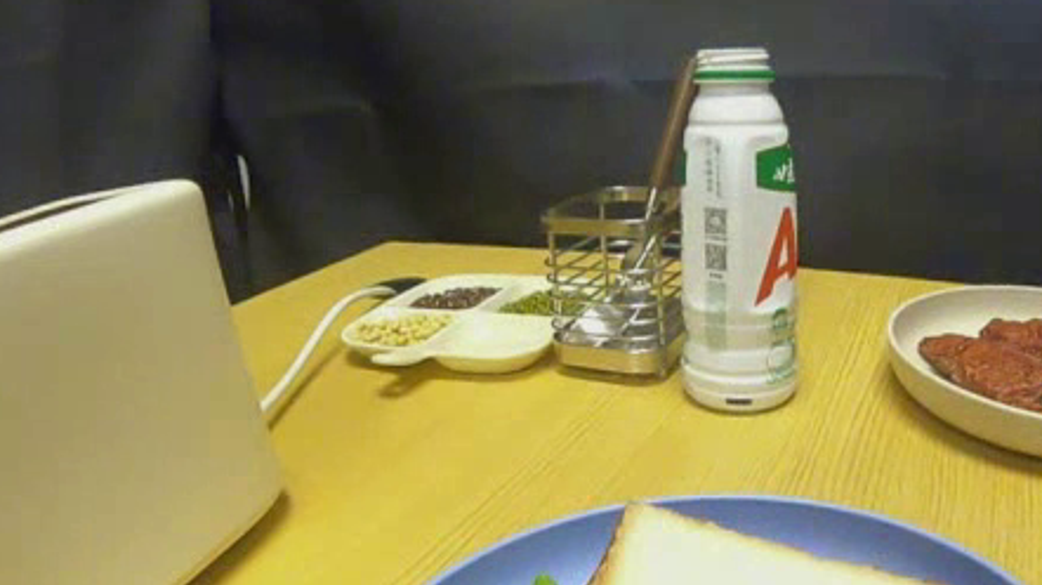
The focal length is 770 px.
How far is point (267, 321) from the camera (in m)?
0.593
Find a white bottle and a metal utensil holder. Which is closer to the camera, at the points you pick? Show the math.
White bottle: at (743, 201), depth ≈ 34.0 cm
Metal utensil holder: at (616, 265), depth ≈ 43.4 cm
Compare the depths: 34.0 < 43.4
Closer: white bottle
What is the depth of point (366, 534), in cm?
30.9
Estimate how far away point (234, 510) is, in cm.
28.7
